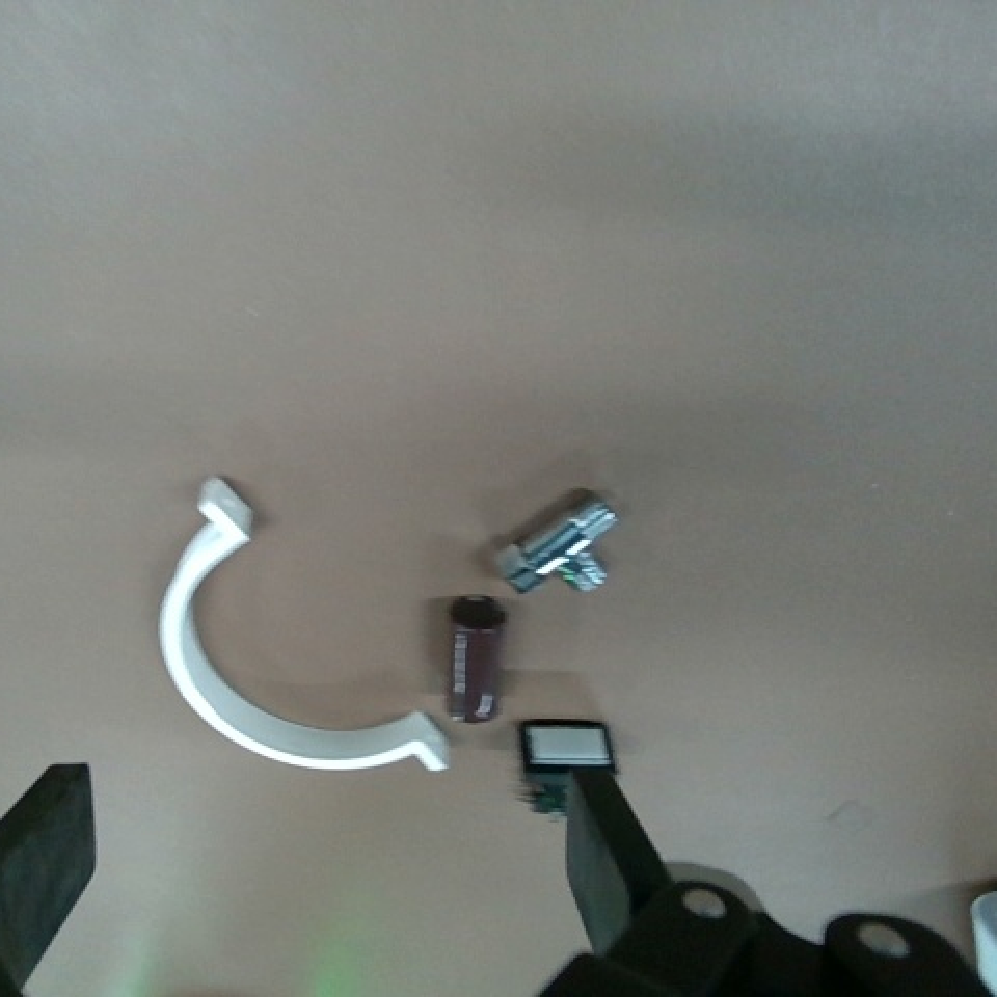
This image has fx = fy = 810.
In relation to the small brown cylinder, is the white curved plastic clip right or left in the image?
left
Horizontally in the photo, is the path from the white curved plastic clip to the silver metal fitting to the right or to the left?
right
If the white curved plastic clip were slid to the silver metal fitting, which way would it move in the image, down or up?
up
